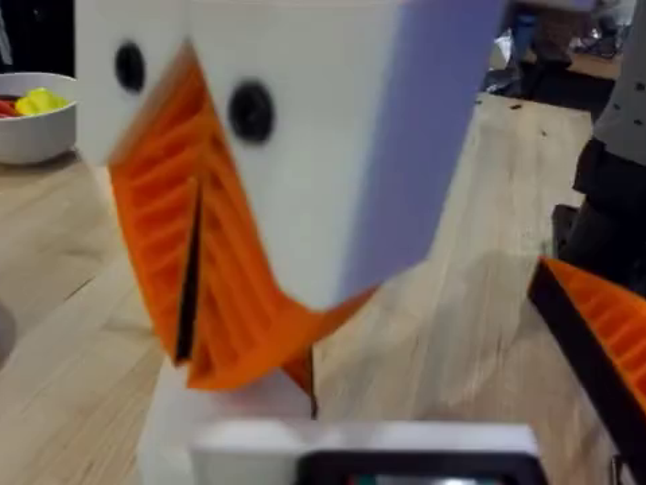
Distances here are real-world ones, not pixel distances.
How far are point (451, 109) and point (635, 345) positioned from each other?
112 mm

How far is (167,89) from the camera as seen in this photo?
0.116 m

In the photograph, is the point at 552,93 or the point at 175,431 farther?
the point at 552,93

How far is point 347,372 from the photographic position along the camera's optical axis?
35.8 cm

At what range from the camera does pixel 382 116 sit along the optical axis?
3.04 inches

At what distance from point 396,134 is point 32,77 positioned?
0.661 meters

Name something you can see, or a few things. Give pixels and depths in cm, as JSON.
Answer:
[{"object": "white bowl", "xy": [12, 139], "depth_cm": 50.4}, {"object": "orange fin", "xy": [627, 357], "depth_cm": 15.0}]

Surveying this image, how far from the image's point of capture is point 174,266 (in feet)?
0.460

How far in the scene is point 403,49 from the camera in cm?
7.4

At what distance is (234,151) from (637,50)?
377 millimetres

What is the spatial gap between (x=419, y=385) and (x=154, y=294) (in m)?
0.257

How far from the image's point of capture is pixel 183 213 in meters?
0.134

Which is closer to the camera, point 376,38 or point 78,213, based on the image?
point 376,38

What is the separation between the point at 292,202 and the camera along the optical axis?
0.294 feet

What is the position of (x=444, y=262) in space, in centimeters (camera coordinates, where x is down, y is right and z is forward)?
(1.9, 11.8, 48.0)

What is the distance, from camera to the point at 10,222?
466 mm

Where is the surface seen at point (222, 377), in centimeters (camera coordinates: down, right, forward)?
(3.6, -2.7, 12.9)

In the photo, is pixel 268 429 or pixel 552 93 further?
pixel 552 93
